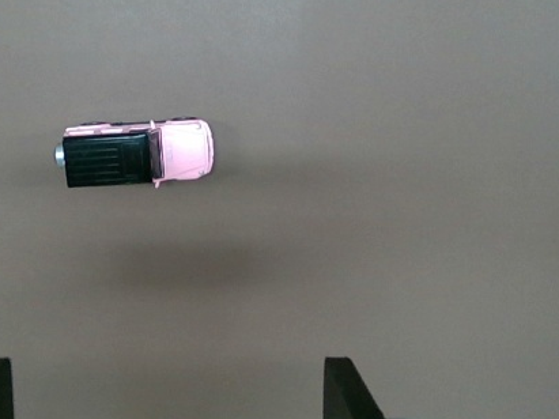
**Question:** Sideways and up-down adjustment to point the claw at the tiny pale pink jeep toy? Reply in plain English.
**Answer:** Go 1.8 centimetres left and 5.1 centimetres up.

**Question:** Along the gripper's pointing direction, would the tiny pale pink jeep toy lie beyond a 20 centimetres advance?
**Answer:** yes

